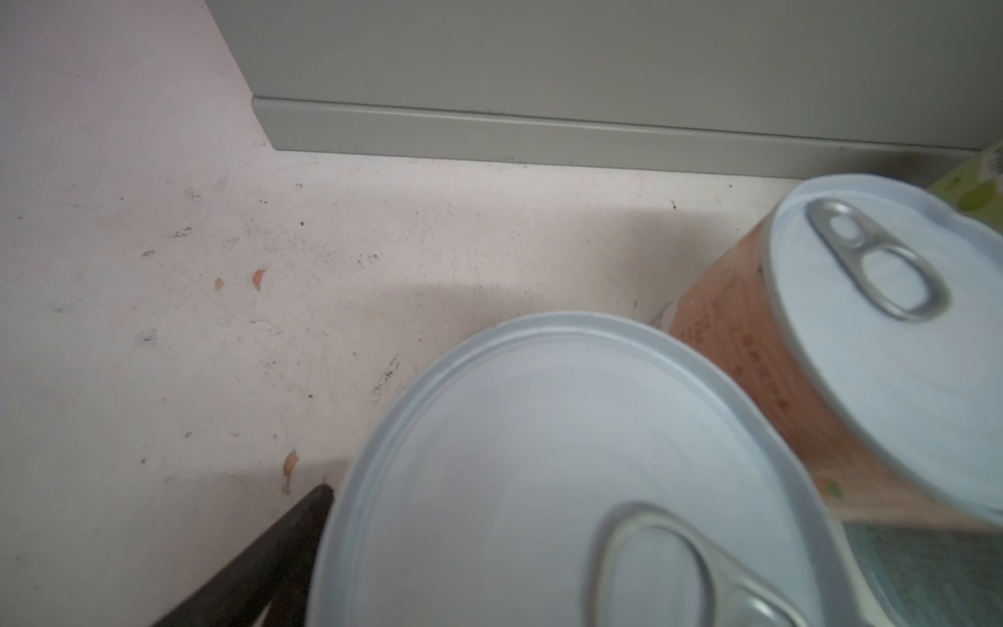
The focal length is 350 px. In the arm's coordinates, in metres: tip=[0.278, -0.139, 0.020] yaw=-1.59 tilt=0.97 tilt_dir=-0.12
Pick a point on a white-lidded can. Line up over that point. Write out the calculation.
White-lidded can: at (542, 461)
Where the gripper would land: (502, 510)
Gap right in the image: about -0.001 m
Gap up in the image: about 0.006 m
Image right, in the arm's axes = (cos(yaw), sin(yaw)) = (cos(-1.59), sin(-1.59)) = (-0.019, -1.000)
Image up, in the arm's axes = (-sin(yaw), cos(yaw)) = (1.000, -0.019)
Move = gap right * image right + gap up * image up = -0.001 * (-0.019, -1.000) + 0.006 * (1.000, -0.019) = (0.006, 0.001) m
New position = tip + move = (0.278, -0.139) + (0.006, 0.001) = (0.284, -0.138) m
Distance to move = sqrt(0.006^2 + 0.001^2) = 0.006 m
Lined up before the move (within 0.02 m)? 0.006 < 0.02, so yes
